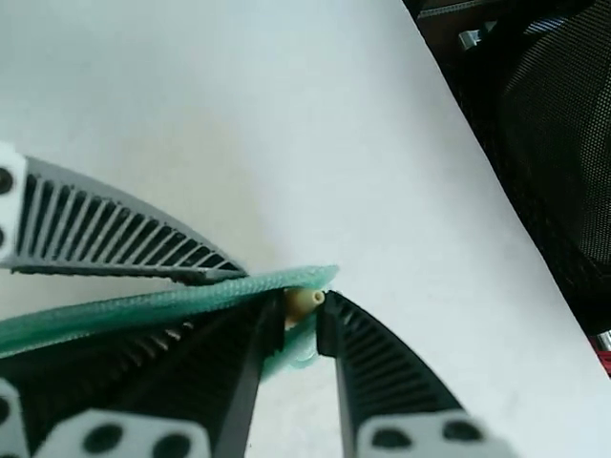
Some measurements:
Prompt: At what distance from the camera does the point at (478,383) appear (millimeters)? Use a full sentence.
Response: From the lens, the point at (478,383) is about 375 millimeters away.

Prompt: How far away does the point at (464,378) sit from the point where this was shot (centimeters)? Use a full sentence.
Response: The distance between the lens and the point at (464,378) is 37 centimeters.

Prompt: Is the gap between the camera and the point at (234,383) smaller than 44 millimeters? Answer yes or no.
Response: no

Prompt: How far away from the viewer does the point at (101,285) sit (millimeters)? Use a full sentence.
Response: Along the camera's viewing axis, the point at (101,285) is 287 millimeters out.

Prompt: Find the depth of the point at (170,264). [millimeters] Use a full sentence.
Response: The distance from the camera to the point at (170,264) is 116 millimeters.

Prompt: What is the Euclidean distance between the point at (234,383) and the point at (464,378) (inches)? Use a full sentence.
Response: The estimated distance from the point at (464,378) to the point at (234,383) is 13 inches.

